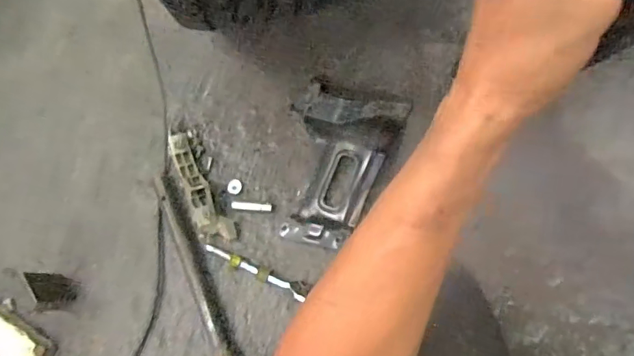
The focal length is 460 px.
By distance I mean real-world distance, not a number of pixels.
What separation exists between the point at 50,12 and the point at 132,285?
52.6 centimetres

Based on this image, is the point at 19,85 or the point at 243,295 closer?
the point at 243,295

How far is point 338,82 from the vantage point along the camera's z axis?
834mm

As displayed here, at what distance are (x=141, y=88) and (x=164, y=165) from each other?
0.159m

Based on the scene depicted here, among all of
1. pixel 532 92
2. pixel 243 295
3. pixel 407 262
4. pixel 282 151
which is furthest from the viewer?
pixel 282 151

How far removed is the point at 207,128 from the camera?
795 mm

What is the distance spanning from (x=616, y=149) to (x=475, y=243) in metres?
0.300

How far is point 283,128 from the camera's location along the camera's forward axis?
0.799 m

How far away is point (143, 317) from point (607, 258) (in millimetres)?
735

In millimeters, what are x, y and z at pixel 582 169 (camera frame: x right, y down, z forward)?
(444, -14, 770)

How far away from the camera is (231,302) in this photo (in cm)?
71.7

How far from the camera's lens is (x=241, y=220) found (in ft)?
2.439

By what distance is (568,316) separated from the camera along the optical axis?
711 mm

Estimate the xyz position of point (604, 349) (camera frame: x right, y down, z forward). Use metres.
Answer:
(0.436, 0.260, 0.699)

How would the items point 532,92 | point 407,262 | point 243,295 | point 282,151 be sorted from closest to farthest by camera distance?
point 532,92, point 407,262, point 243,295, point 282,151

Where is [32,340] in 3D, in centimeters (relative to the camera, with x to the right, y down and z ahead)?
(-41.0, 23.3, 66.3)

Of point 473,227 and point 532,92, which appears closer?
point 532,92

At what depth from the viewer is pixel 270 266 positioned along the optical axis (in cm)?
73.6

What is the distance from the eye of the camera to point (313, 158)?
2.512ft

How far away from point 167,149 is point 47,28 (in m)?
0.343

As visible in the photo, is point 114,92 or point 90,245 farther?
point 114,92

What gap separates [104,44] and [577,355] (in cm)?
94.5

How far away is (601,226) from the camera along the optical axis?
2.457 feet
